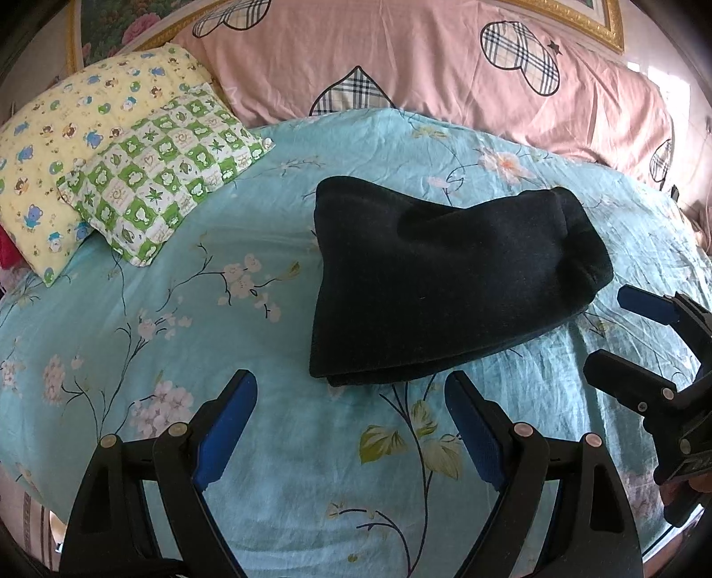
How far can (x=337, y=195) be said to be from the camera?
213 mm

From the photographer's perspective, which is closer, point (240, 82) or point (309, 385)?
point (309, 385)

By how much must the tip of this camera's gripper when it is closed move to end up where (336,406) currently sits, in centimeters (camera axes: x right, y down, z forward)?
(-1.0, 4.2, 5.0)

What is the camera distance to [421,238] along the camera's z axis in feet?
0.65

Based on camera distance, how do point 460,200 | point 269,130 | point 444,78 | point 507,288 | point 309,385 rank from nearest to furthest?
point 507,288 < point 309,385 < point 460,200 < point 444,78 < point 269,130

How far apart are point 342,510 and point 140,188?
0.46 metres

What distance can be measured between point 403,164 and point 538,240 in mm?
302

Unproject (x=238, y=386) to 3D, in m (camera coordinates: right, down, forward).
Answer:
(-0.044, 0.034, 0.095)

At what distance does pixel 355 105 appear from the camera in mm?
484

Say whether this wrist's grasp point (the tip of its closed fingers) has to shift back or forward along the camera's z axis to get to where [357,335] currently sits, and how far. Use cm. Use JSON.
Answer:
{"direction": "forward", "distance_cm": 3.5}

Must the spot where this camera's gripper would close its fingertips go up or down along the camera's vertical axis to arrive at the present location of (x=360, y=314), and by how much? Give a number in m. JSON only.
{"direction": "up", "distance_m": 0.024}

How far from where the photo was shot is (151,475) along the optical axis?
0.05 m

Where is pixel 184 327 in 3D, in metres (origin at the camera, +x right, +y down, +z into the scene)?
(-0.164, 0.031, 0.232)

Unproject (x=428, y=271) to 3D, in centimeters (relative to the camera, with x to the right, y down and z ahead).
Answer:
(5.0, -1.6, 17.4)

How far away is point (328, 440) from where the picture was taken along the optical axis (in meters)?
0.16

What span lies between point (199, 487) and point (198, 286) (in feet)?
0.85

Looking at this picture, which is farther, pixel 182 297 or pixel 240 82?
pixel 240 82

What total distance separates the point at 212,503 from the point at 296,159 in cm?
51.0

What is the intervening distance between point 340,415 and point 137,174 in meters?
0.44

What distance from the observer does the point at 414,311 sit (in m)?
0.16

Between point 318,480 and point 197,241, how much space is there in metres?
0.32

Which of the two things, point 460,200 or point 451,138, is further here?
point 451,138

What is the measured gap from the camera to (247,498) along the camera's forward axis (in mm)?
133

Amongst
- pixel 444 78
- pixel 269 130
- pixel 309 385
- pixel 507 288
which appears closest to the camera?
pixel 507 288

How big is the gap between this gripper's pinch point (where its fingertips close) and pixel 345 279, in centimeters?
7.0

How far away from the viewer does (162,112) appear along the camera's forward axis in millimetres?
327

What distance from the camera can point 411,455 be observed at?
154 millimetres
